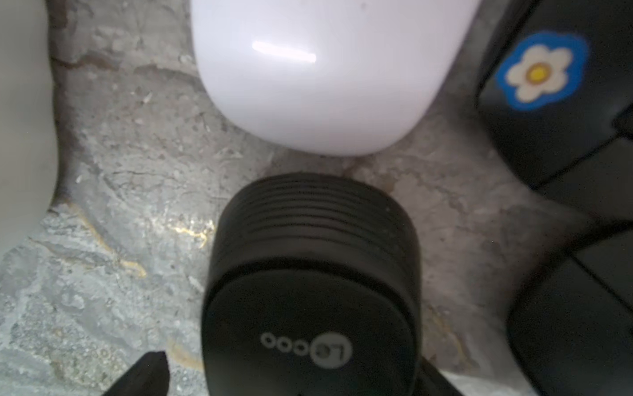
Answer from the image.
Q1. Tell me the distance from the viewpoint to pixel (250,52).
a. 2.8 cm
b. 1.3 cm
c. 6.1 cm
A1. c.

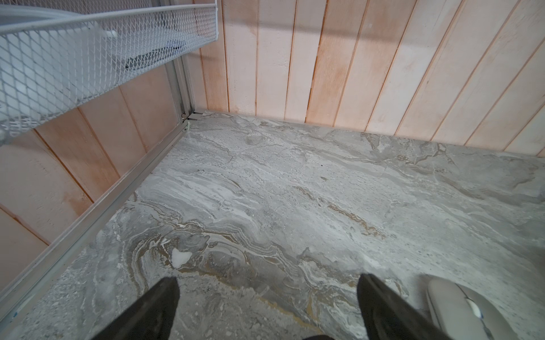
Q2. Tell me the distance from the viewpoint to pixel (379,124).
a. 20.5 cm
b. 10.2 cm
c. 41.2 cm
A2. c.

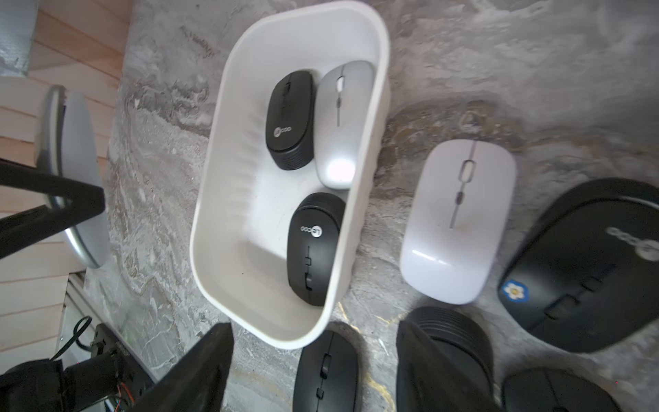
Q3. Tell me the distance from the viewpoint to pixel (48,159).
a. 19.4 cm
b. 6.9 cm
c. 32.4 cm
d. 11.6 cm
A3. d.

